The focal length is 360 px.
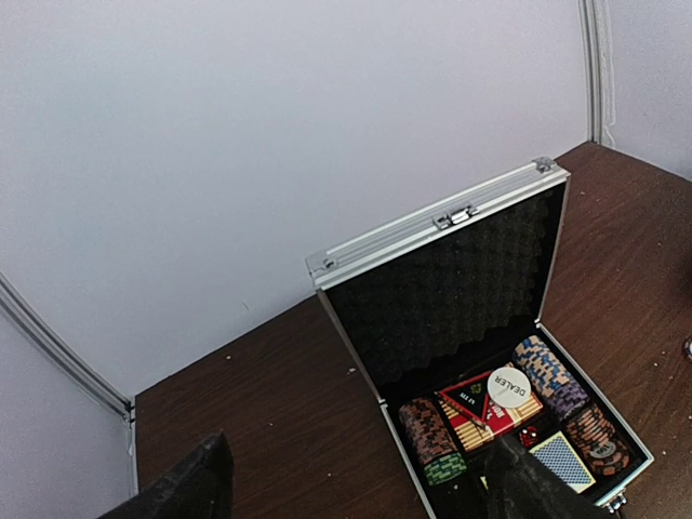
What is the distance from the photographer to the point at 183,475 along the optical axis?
0.224ft

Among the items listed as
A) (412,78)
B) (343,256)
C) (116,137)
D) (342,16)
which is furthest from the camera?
(412,78)

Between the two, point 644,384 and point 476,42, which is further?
point 476,42

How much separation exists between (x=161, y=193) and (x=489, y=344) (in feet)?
1.475

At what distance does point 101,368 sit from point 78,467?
185 millimetres

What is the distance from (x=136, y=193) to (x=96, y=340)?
0.846ft

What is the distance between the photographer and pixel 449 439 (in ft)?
1.044

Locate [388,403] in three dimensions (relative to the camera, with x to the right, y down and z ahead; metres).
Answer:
(0.035, 0.142, 0.369)

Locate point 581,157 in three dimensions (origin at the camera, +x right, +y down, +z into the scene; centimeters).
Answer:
(50.0, -25.0, 67.5)

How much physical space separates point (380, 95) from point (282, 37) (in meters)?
0.169

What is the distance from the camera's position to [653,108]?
560 mm

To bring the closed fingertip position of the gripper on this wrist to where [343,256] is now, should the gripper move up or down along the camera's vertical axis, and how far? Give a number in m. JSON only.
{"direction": "up", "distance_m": 0.062}

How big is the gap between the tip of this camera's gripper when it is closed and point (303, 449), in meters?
0.342

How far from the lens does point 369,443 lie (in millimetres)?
374

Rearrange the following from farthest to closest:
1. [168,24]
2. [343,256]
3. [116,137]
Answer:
[116,137] > [168,24] > [343,256]

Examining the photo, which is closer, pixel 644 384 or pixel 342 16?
pixel 644 384

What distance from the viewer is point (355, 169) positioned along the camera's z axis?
1.778 ft

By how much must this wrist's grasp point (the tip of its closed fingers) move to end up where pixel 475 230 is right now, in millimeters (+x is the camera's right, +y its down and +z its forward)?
(81, -80, 146)

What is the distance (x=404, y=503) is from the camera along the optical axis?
311 millimetres

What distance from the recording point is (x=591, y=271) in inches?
17.56

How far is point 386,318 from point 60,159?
0.444 metres

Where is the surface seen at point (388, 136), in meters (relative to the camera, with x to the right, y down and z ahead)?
(0.052, -0.207, 0.538)

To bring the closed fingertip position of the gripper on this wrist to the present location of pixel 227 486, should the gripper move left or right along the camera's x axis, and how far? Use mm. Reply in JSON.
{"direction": "left", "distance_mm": 38}

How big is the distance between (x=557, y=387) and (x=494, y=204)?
0.678ft

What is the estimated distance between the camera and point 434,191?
62.6 centimetres

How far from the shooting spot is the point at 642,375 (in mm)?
313

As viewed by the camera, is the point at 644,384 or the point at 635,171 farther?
the point at 635,171
